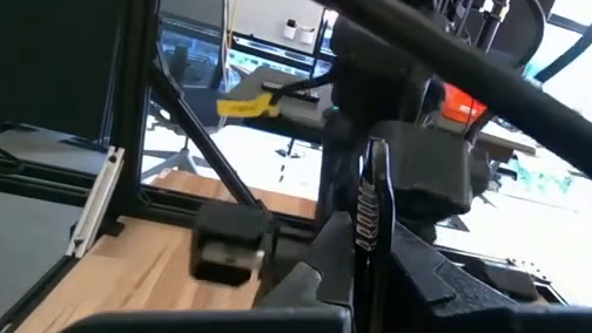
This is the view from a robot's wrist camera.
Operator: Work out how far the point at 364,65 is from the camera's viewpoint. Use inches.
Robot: About 8.0 inches.
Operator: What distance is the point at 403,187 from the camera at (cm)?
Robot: About 16.0 centimetres.
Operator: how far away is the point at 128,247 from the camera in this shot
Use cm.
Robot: About 52.9 centimetres.
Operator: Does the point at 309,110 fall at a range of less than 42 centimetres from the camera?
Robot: Nope.
